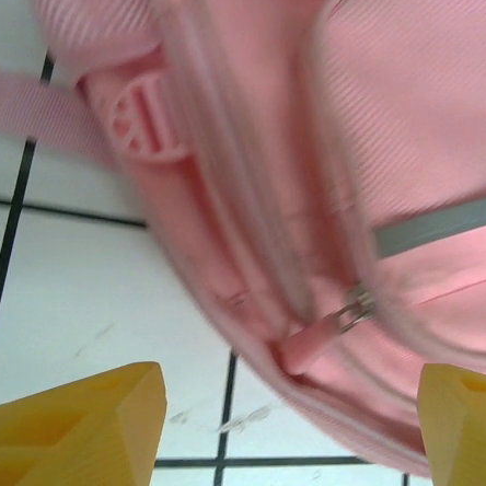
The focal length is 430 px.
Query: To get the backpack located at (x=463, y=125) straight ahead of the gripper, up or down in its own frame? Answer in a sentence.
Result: Shift up.
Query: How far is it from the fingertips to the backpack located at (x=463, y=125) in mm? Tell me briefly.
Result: approx 105 mm
